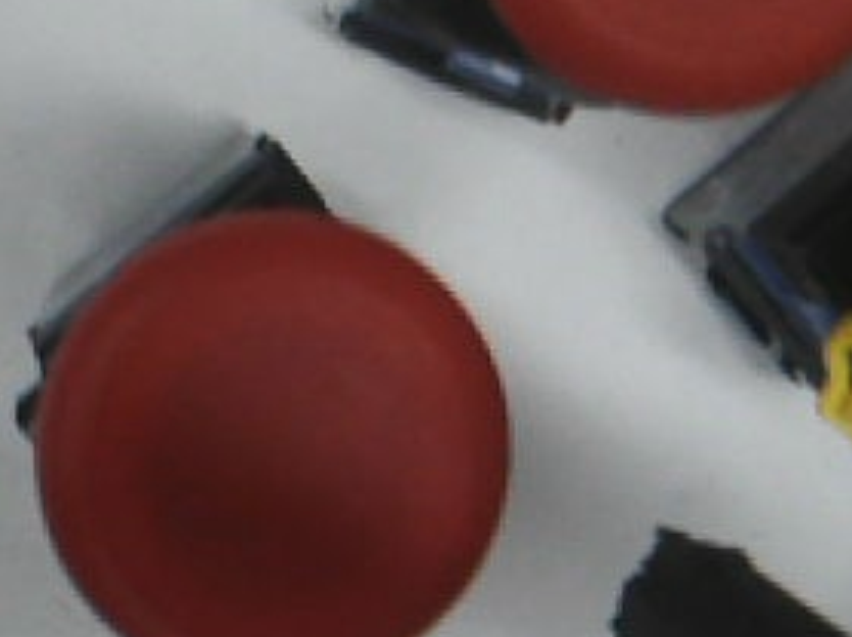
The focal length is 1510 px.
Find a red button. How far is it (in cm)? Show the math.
Location: (274, 414)
Edges: (106, 617), (438, 286)
Size in pixels = sqrt((438 - 106)**2 + (617 - 286)**2) = 469 px
Actual size ~ 3.7 cm
Distance = focal length * actual size / size in pixels = 1510 * 3.7 / 469 = 11.9 cm
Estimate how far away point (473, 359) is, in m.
0.121
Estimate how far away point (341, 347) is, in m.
0.119
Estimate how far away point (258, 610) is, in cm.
12.1
